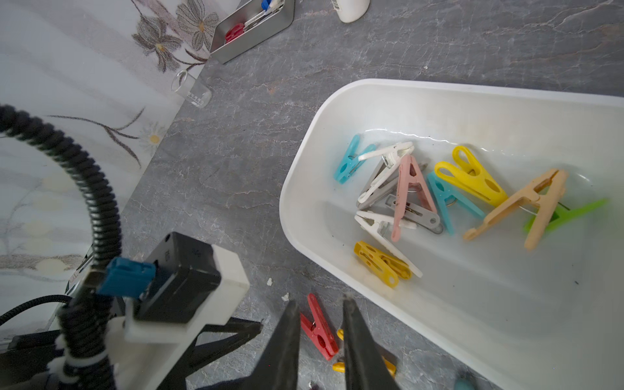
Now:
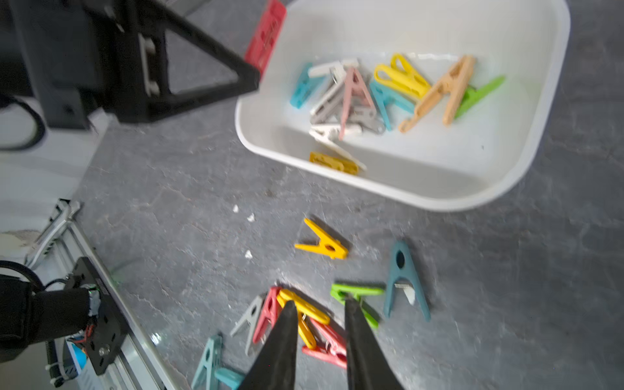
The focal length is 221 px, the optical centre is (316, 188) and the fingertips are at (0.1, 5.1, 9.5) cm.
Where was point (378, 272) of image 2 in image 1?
out of view
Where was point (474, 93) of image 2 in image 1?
[566, 212]
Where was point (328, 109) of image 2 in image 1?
[377, 194]
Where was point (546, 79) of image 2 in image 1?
out of view
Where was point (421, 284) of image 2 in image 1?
out of view
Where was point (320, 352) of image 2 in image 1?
out of view
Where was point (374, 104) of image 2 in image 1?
[433, 200]
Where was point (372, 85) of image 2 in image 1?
[432, 179]
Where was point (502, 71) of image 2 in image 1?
[605, 191]
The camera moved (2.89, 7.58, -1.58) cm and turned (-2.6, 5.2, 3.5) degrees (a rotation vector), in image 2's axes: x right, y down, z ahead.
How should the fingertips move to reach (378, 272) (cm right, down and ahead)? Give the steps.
Same point in image 1: out of view, so can't triangulate
Estimated depth ≈ 20.2 cm
Right of the camera ≈ 5.7 cm
Down from the camera ≈ 7.2 cm
Offset = (right, down, depth) - fingertips = (5.7, 7.2, 20.2) - (0.1, 5.1, 9.5) = (5.6, 2.1, 10.7) cm
Between the fingers? no
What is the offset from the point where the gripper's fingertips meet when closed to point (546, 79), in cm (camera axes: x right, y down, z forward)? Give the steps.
Same point in image 1: out of view, so can't triangulate
Estimated depth ≈ 12.8 cm
Right of the camera ≈ 13.4 cm
Down from the camera ≈ -5.9 cm
Offset = (right, down, depth) - fingertips = (13.4, -5.9, 12.8) - (0.1, 5.1, 9.5) = (13.3, -11.0, 3.3) cm
Between the fingers? no
